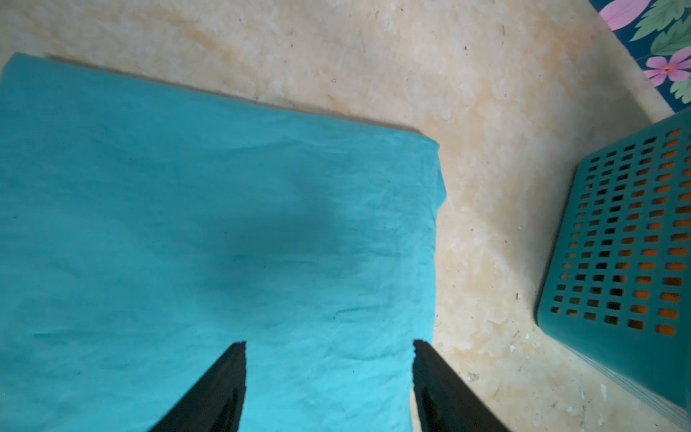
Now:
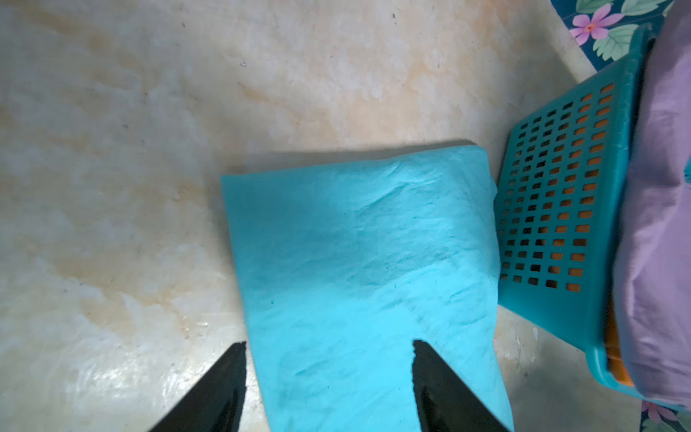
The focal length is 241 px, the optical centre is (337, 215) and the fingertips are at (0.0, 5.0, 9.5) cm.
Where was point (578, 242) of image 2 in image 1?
[670, 281]
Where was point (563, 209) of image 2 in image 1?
[648, 245]
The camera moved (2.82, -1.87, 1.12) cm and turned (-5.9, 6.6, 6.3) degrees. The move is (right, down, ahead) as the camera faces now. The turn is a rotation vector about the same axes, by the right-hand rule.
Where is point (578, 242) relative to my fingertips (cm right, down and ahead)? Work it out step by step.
Same point in image 1: (670, 281)
Lens distortion: small, but non-square pixels can throw off triangulation
Estimated depth ≈ 17.9 cm
Right of the camera = (x - centre x) * depth / focal length = (578 - 337) * 17.9 / 241 = 17.9 cm
Down from the camera = (y - centre y) * depth / focal length = (242 - 215) * 17.9 / 241 = 2.0 cm
Offset = (right, down, depth) - fingertips = (17.9, 2.0, 17.9) - (0.0, 5.0, 9.5) = (17.9, -3.0, 8.4) cm
Is that point where the fingertips would close? no
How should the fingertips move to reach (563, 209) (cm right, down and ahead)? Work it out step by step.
Same point in image 1: (648, 245)
Lens distortion: small
Without the rotation = (648, 245) rotated by (5.9, -6.6, -6.3) degrees = (583, 189)
Disparity in x = 583 - 563 = 20 px
Pixels from centre = 583 - 337 = 246 px
Depth = (focal length * move right - pixels from centre * move ahead) / disparity = (241 * 2.82 - 246 * 1.12) / 20 = (679.62 - 275.52) / 20 = 404.1 / 20 = 20.2 cm
Right of the camera = (x - centre x) * depth / focal length = (563 - 337) * 20.2 / 241 = 18.9 cm
Down from the camera = (y - centre y) * depth / focal length = (209 - 215) * 20.2 / 241 = -0.5 cm
Offset = (right, down, depth) - fingertips = (18.9, -0.5, 20.2) - (0.0, 5.0, 9.5) = (18.9, -5.5, 10.7) cm
Is that point where the fingertips would close? no
